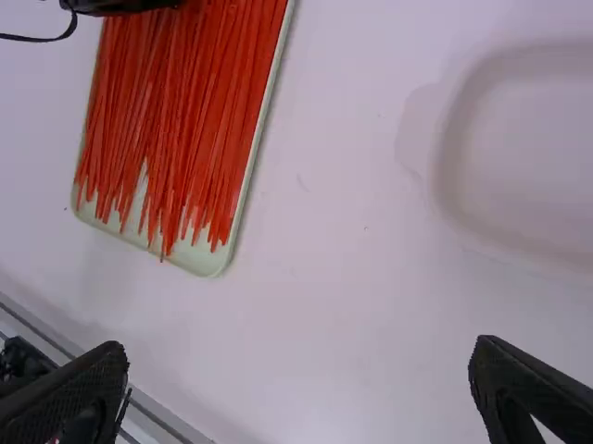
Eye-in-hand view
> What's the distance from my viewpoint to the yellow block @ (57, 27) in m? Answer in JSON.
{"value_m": null}
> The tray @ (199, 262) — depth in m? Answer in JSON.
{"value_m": 0.387}
